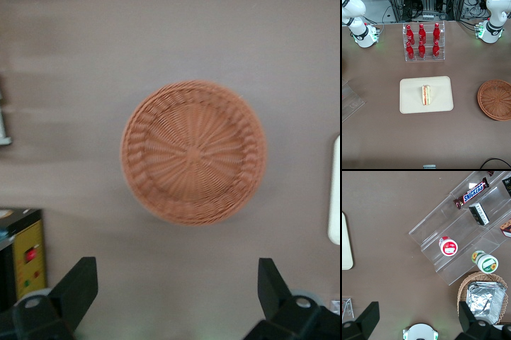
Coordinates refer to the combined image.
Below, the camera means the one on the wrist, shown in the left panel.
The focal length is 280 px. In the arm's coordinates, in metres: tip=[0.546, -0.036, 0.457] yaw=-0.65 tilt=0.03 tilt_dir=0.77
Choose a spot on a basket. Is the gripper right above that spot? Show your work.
Basket: at (192, 152)
Going straight down, the gripper lands at: (192, 170)
Error right in the picture ≈ 0.001 m
Error up in the picture ≈ 0.038 m
Picture right, in the arm's axes = (cos(yaw), sin(yaw)) = (cos(-0.65), sin(-0.65)) = (0.796, -0.605)
Picture up, in the arm's axes = (-sin(yaw), cos(yaw)) = (0.605, 0.796)
Move = error right · picture right + error up · picture up = 0.001 · (0.796, -0.605) + 0.038 · (0.605, 0.796) = (0.024, 0.030) m
New position = tip + move = (0.546, -0.036) + (0.024, 0.030) = (0.570, -0.006) m
Distance to move = √(0.024² + 0.030²) = 0.038 m
Lined up (within 0.02 m)? 0.038 ≥ 0.02, so no
